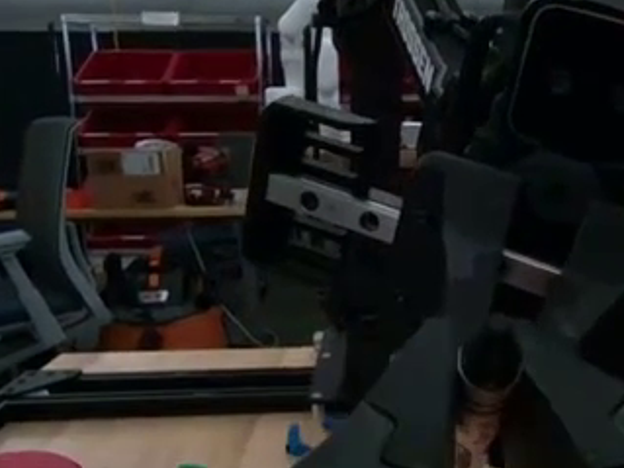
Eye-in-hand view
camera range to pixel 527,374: 3.1 inches.
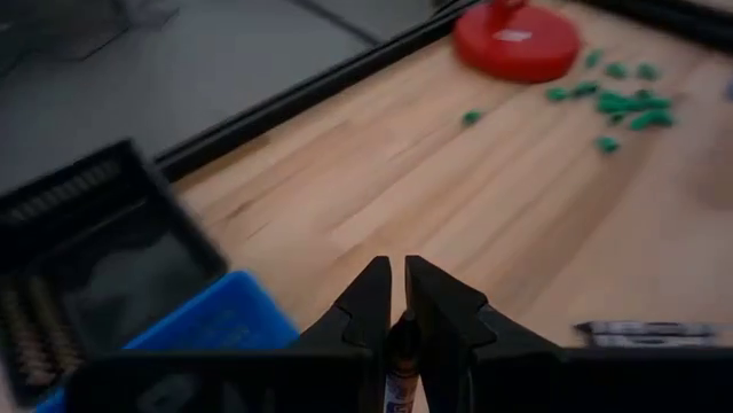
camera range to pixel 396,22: 83.5 inches.
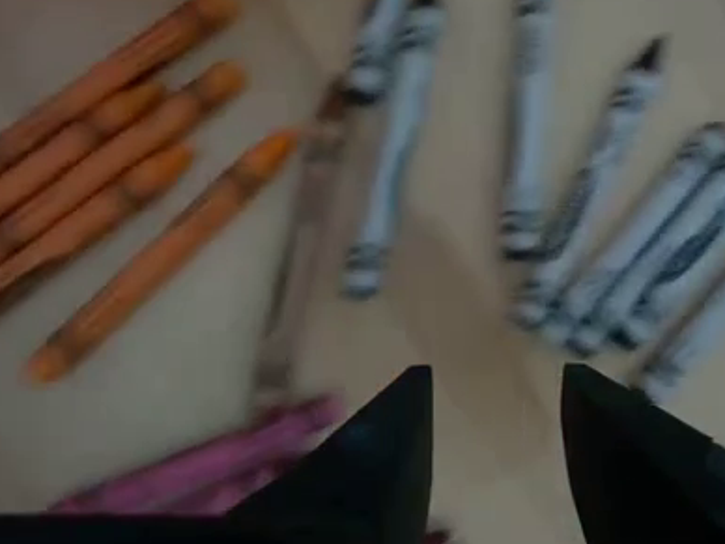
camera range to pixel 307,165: 6.6 inches.
